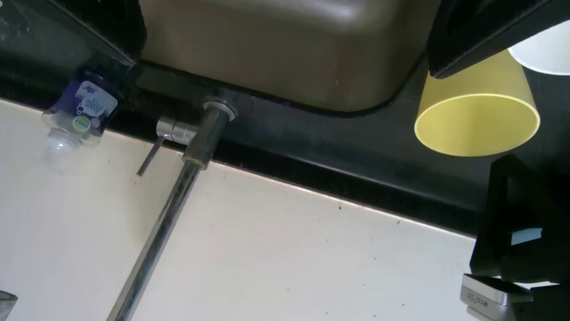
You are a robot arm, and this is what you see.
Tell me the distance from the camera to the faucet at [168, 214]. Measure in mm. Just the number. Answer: 380
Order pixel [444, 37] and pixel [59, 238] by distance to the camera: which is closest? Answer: pixel [444, 37]
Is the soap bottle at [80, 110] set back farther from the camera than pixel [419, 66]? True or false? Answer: true
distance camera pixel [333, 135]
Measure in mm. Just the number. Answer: 432
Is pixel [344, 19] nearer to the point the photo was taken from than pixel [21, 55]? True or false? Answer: true
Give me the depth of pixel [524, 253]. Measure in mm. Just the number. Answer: 168
